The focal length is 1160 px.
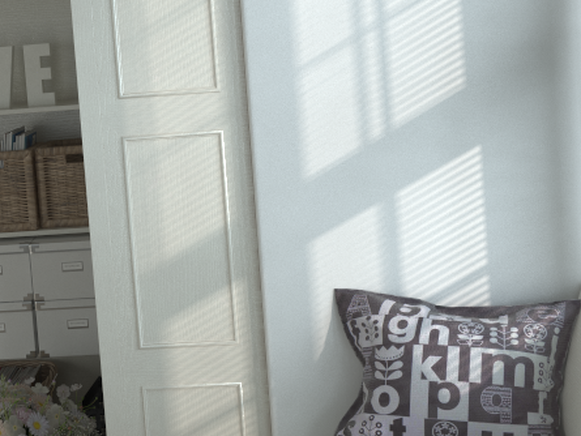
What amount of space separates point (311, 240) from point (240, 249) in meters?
0.17

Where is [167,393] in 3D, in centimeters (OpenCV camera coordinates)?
(-30, 42, 283)

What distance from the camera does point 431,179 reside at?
8.96 ft

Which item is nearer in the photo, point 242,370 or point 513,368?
point 513,368

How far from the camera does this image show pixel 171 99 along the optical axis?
2714mm

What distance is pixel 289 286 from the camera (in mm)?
2761

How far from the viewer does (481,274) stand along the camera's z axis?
277 cm

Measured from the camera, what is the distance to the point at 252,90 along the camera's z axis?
2682mm

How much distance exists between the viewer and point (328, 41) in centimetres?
267

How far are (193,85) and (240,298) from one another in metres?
0.52

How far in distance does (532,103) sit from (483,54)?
157 millimetres

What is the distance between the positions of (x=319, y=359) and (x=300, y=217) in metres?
0.34

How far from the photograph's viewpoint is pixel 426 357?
2619 millimetres

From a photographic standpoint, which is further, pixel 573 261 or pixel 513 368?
pixel 573 261

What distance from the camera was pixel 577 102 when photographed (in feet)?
8.89

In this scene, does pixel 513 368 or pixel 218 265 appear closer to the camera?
pixel 513 368

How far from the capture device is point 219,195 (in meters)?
2.76

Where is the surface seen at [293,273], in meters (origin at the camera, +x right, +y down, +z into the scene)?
(0.00, 0.13, 2.76)

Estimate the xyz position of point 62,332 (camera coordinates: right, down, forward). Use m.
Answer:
(-0.74, 0.37, 3.77)

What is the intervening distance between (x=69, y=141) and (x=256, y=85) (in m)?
1.51

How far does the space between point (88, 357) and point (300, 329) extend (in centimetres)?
162
